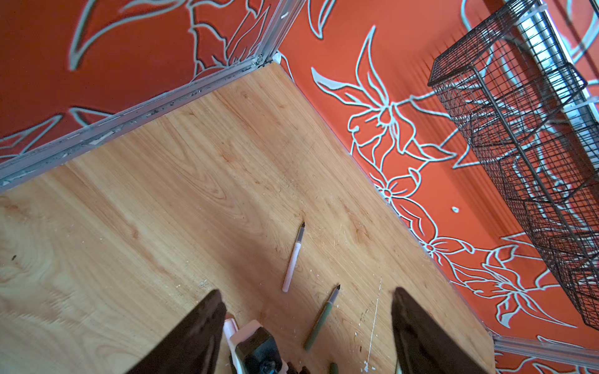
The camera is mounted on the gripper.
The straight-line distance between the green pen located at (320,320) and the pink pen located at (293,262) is 10.9 centimetres.
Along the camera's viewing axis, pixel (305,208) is 44.6 centimetres out.
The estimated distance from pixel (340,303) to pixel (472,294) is 59.3 centimetres.
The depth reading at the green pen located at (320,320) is 37.6 centimetres.
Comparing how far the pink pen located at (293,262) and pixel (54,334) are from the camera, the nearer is pixel (54,334).
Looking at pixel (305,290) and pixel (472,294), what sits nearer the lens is pixel (305,290).
